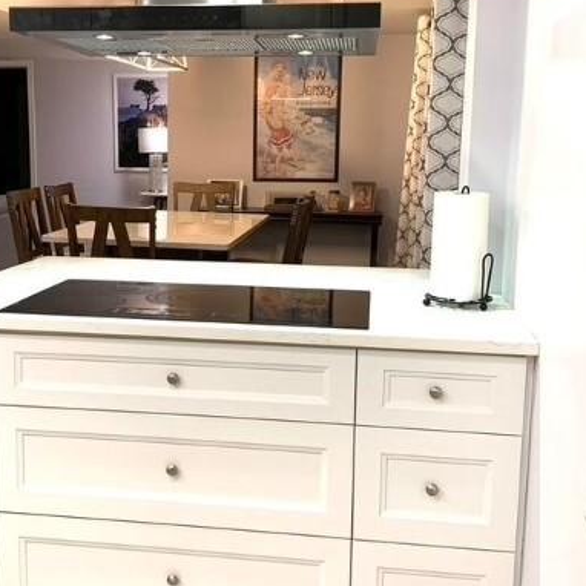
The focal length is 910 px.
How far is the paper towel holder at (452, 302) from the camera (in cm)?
230.1
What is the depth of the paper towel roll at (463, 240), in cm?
227.1
